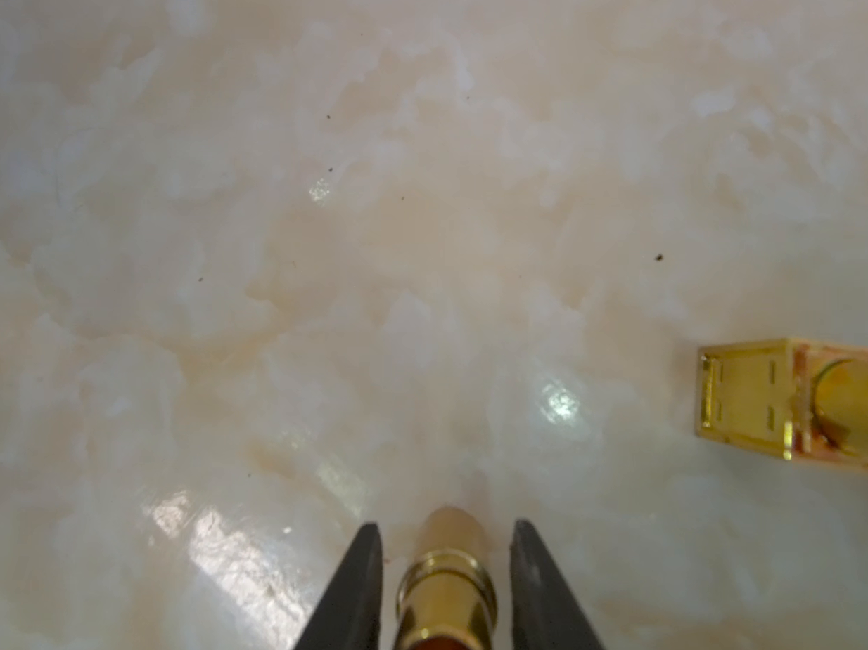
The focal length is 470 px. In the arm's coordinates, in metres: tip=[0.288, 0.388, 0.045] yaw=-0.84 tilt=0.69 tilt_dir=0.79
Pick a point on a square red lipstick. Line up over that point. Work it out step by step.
Square red lipstick: at (845, 403)
Where the gripper would land: (447, 556)
Gap right in the picture ≈ 0.070 m
Gap up in the picture ≈ 0.029 m
Picture right, in the arm's axes = (cos(yaw), sin(yaw)) = (cos(-0.84), sin(-0.84)) = (0.667, -0.745)
Picture up, in the arm's axes = (-sin(yaw), cos(yaw)) = (0.745, 0.667)
Move = gap right × picture right + gap up × picture up = 0.070 × (0.667, -0.745) + 0.029 × (0.745, 0.667) = (0.068, -0.033) m
Goal = tip + move = (0.288, 0.388) + (0.068, -0.033) = (0.356, 0.355) m
Distance to move = √(0.068² + (-0.033)²) = 0.076 m
Lined up already (within 0.02 m)? 0.076 ≥ 0.02, so no
